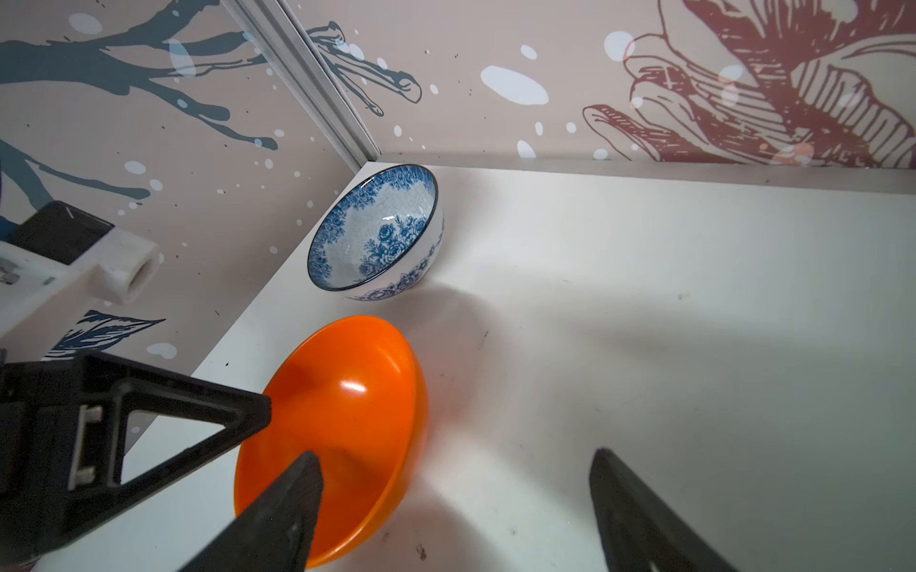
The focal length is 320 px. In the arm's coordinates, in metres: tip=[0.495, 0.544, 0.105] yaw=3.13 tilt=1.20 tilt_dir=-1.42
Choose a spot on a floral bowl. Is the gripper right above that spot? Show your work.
Floral bowl: pixel (373, 251)
Spot straight below the gripper: (525, 505)
Gap right in the image ≈ -0.109 m
Gap up in the image ≈ 0.189 m
Image right, in the arm's axes = (cos(yaw), sin(yaw)) = (cos(3.13), sin(3.13)) = (-1.000, 0.012)
Image up, in the arm's axes = (-sin(yaw), cos(yaw)) = (-0.012, -1.000)
Move = gap right · image right + gap up · image up = -0.109 · (-1.000, 0.012) + 0.189 · (-0.012, -1.000) = (0.107, -0.190) m
New position = tip + move = (0.495, 0.544) + (0.107, -0.190) = (0.602, 0.354) m
Distance to move = √(0.107² + (-0.190)²) = 0.218 m
Lined up (within 0.02 m)? 0.218 ≥ 0.02, so no
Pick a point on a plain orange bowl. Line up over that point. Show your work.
Plain orange bowl: pixel (345, 390)
Spot straight below the gripper: (525, 505)
Gap right in the image ≈ -0.102 m
Gap up in the image ≈ 0.062 m
Image right, in the arm's axes = (cos(yaw), sin(yaw)) = (cos(3.13), sin(3.13)) = (-1.000, 0.012)
Image up, in the arm's axes = (-sin(yaw), cos(yaw)) = (-0.012, -1.000)
Move = gap right · image right + gap up · image up = -0.102 · (-1.000, 0.012) + 0.062 · (-0.012, -1.000) = (0.101, -0.063) m
New position = tip + move = (0.495, 0.544) + (0.101, -0.063) = (0.596, 0.481) m
Distance to move = √(0.101² + (-0.063)²) = 0.119 m
Lined up before the move (within 0.02 m)? 0.119 ≥ 0.02, so no
